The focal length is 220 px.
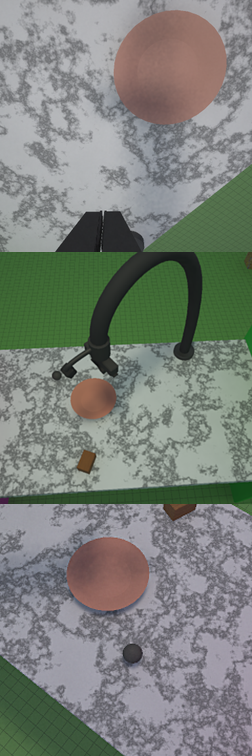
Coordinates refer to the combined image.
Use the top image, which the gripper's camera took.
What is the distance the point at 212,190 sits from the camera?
49.0cm

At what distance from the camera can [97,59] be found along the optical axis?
1.196 ft

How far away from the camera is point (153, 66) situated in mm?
366

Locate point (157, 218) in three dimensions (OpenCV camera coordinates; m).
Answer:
(0.077, 0.228, 0.530)

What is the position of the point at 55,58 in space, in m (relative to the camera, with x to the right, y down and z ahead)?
(-0.115, -0.111, 0.364)

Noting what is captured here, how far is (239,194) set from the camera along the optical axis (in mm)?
1307

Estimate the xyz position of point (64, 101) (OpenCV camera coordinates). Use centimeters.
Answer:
(-11.0, -4.5, 39.6)

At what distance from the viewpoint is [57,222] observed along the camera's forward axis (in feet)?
1.75

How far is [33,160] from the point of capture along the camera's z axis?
453 mm

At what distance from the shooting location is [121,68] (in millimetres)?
354

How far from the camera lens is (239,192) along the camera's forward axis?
1298 mm

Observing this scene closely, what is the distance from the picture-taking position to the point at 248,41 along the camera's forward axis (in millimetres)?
353
